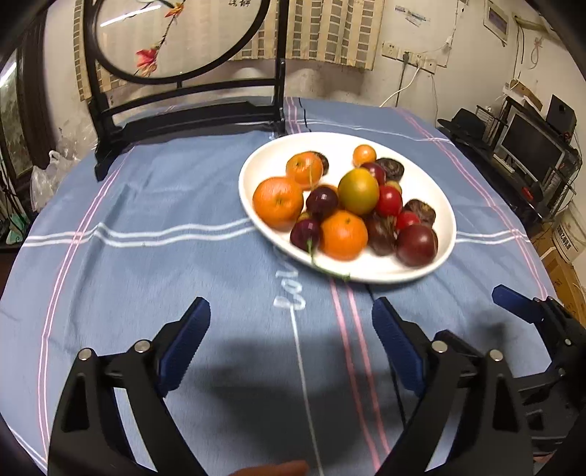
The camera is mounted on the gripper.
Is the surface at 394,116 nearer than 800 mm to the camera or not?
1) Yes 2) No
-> 1
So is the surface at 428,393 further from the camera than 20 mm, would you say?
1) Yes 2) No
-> 1
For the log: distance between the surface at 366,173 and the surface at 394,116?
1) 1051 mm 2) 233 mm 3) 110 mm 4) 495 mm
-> 4
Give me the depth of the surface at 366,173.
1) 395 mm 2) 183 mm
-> 2
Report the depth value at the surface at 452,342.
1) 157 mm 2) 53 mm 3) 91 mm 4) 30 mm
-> 3
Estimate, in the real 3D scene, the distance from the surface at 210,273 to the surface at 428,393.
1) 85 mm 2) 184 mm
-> 2
